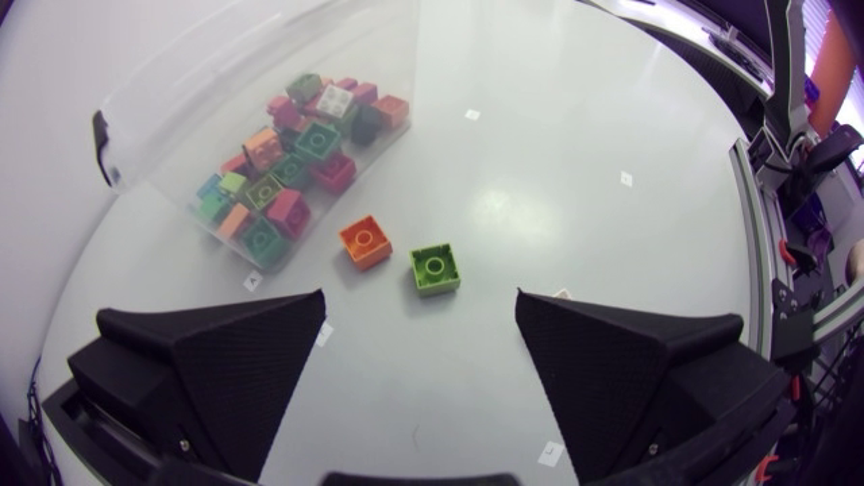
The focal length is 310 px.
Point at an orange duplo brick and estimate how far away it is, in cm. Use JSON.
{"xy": [365, 240], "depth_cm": 24.4}
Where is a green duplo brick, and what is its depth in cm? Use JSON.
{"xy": [265, 243], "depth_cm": 21.5}
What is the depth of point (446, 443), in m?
0.17
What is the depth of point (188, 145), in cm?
11.2
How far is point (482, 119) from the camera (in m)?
0.34
